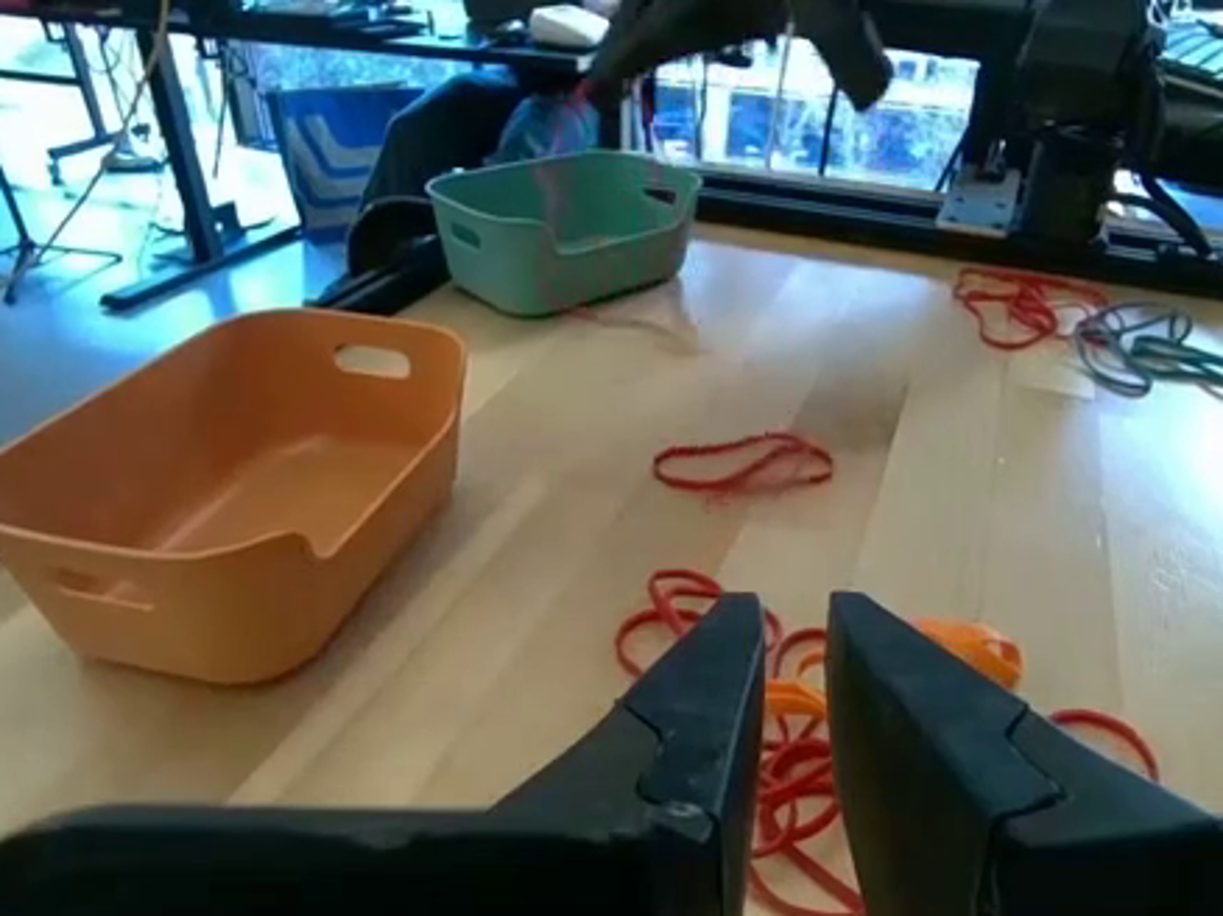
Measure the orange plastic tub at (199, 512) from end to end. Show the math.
Actual size ≈ 15.1 cm
Edge pixels: (48, 616), (464, 375)
Size in pixels = √((464 - 48)² + (616 - 375)²) = 481 px
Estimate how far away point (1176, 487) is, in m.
0.393
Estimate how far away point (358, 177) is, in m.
2.801
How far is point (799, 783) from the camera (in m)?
0.245
